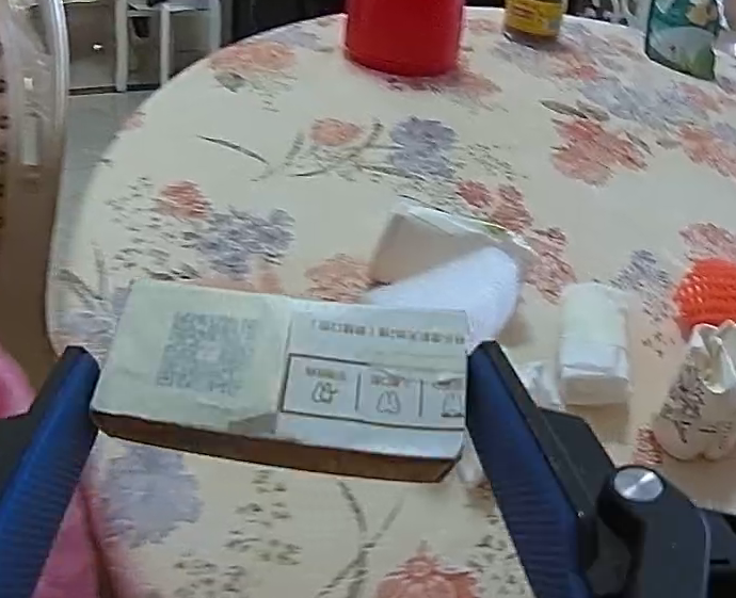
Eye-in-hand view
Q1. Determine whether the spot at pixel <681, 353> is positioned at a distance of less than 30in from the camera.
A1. Yes.

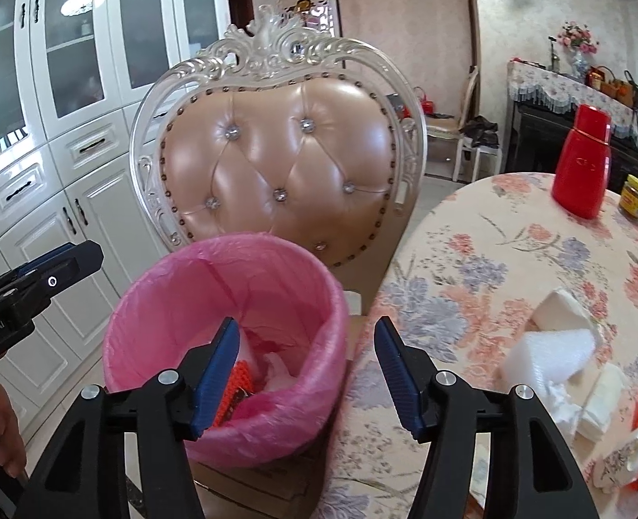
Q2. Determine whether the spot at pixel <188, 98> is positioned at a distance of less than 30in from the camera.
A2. Yes.

